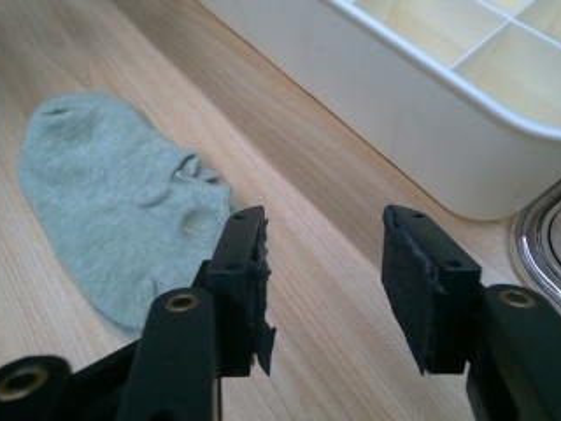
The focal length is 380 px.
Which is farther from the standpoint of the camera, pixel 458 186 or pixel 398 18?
pixel 398 18

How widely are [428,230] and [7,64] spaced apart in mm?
298

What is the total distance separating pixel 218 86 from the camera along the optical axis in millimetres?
226

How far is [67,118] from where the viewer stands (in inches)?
8.57

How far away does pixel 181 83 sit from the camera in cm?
23.1

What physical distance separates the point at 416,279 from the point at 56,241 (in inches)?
7.37

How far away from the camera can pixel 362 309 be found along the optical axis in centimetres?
16.3

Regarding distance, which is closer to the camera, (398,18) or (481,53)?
(481,53)

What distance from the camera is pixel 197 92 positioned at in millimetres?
227

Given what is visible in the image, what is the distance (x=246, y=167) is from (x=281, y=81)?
0.195 ft

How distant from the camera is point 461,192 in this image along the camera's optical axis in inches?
5.98

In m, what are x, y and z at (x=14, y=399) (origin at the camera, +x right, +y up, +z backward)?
(-0.036, -0.026, -0.053)

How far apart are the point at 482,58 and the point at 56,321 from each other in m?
0.226

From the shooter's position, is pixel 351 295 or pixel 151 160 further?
pixel 151 160

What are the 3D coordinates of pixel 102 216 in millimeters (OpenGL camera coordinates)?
(-92, -3, -200)

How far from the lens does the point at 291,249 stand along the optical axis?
179 millimetres

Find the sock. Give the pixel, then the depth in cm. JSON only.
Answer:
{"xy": [120, 206], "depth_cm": 20.1}

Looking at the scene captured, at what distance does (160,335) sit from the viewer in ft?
0.200
